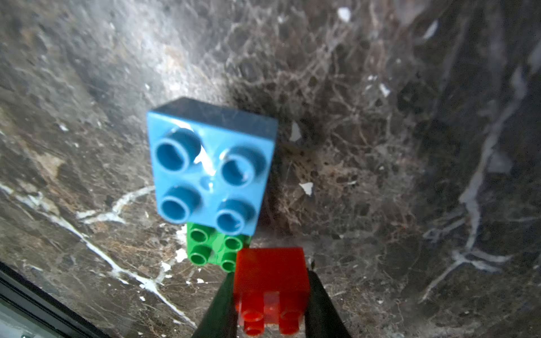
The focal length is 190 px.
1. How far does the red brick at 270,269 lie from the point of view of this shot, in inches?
The camera is 3.2 in from the red brick at 270,269.
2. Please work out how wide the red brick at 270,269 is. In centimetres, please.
3.1 cm wide.
